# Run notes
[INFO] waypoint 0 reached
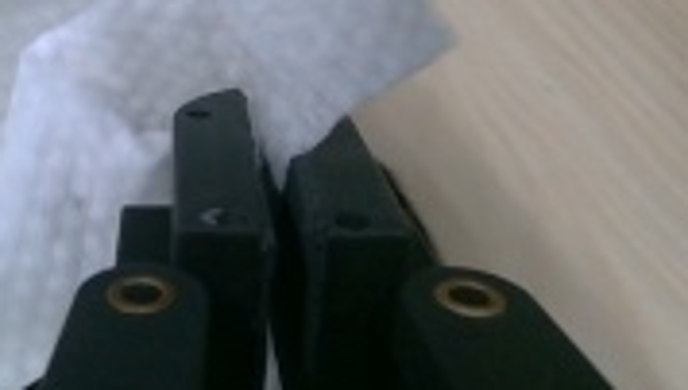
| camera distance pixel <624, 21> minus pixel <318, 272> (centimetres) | 16.2 |
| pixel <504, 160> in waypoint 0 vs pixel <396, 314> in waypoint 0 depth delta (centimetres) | 15.2 |
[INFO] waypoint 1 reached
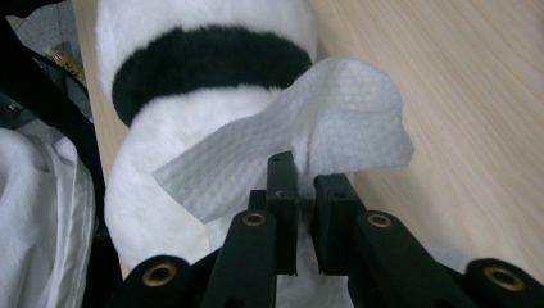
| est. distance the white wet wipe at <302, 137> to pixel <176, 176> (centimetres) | 5.1 |
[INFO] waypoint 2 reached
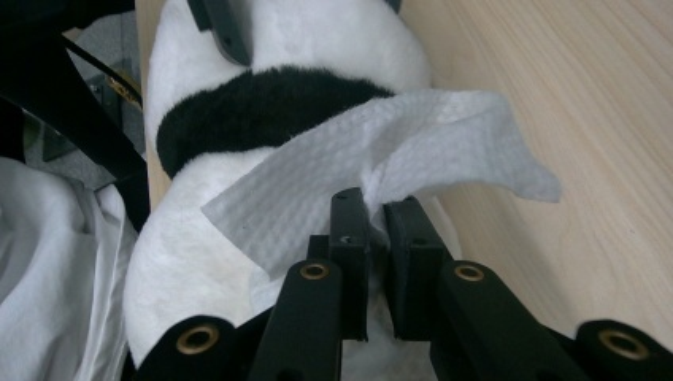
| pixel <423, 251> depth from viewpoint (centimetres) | 7.5 |
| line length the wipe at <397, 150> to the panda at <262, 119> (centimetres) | 6.1 |
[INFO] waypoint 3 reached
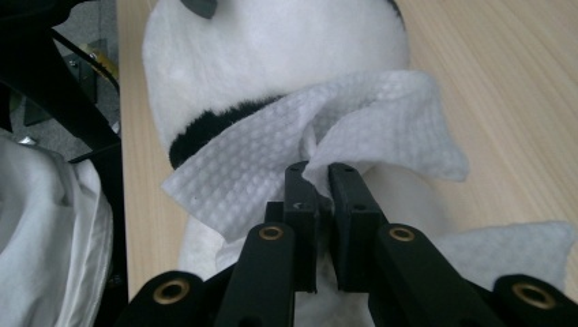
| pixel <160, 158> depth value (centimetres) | 25.6 |
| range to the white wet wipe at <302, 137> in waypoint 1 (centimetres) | 11.4 |
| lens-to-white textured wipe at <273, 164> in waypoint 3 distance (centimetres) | 11.6 |
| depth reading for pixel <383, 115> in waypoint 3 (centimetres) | 10.9 |
